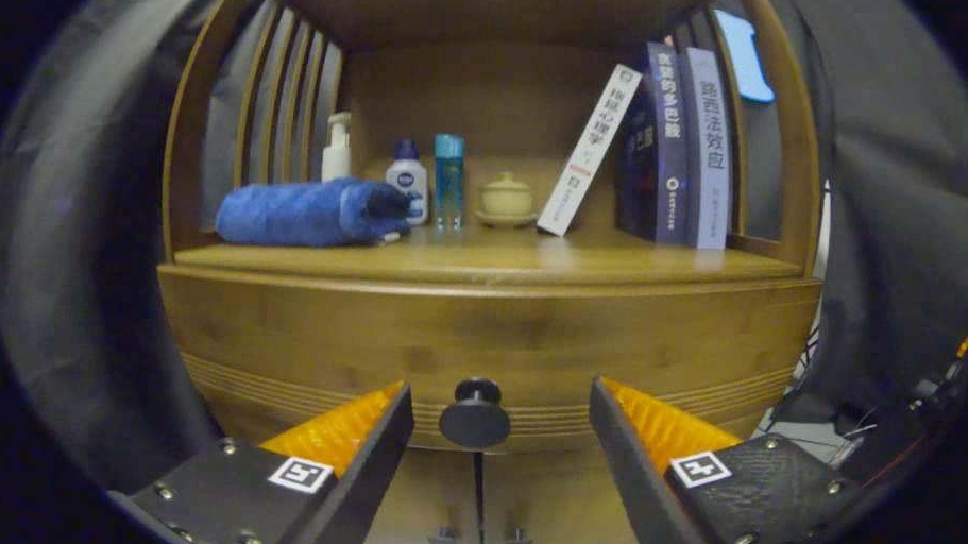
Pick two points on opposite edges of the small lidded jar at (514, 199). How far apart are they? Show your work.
Physical size ≈ 6.7 cm
Opposite edges: (481, 198), (533, 200)
Size in pixels = √((533 - 481)² + (200 - 198)²) = 52 px
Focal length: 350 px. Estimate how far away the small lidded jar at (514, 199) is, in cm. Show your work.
Depth = focal length × physical size / size in pixels = 350 × 6.7 / 52 = 45.1 cm
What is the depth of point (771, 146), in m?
0.592
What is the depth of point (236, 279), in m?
0.190
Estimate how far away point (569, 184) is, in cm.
37.3
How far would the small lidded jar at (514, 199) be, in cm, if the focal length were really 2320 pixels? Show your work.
Depth = focal length × physical size / size in pixels = 2320 × 6.7 / 52 = 298.9 cm
